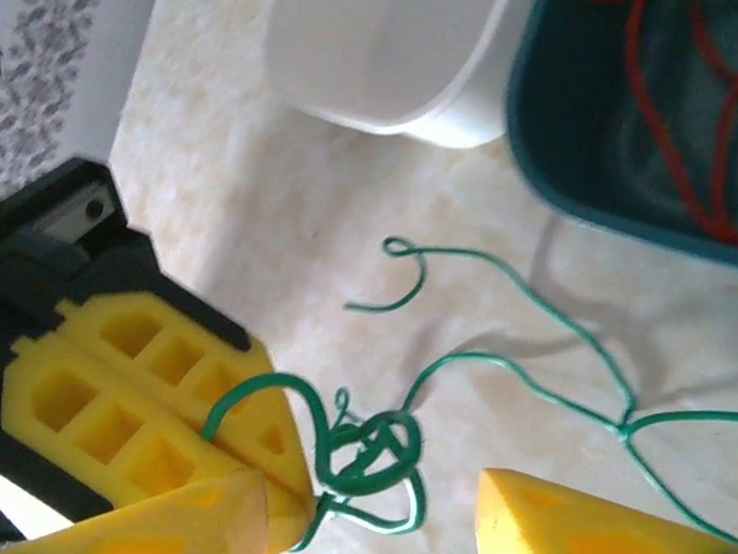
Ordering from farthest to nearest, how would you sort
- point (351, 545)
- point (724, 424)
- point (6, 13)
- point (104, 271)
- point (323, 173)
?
point (6, 13), point (323, 173), point (351, 545), point (724, 424), point (104, 271)

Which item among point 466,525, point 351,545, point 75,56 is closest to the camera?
point 466,525

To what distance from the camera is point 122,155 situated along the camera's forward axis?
609mm

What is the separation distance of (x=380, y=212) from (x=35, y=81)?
501 mm

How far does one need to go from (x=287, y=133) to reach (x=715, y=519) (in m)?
0.334

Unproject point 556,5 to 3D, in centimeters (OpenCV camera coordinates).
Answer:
(6.6, -9.6, 20.3)

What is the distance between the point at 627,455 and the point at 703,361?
4.6cm

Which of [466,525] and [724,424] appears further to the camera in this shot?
[466,525]

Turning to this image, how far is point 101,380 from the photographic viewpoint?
11.3cm

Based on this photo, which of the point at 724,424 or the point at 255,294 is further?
the point at 255,294

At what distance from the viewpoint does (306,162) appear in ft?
1.273

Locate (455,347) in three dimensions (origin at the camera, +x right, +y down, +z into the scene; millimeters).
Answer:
(42, 35, 284)

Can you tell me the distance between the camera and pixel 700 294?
0.213 meters

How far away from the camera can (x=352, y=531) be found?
310 millimetres

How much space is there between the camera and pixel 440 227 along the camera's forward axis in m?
0.302

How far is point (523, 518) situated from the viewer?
0.237 ft

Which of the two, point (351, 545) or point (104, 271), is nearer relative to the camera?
point (104, 271)

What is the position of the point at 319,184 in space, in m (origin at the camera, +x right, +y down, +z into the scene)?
(-0.032, -0.060, 0.376)

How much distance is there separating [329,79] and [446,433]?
20.8cm

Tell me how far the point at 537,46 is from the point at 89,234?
0.159 meters

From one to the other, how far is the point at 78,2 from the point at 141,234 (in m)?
0.594

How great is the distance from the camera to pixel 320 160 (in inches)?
14.91

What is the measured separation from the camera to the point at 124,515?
0.074 metres
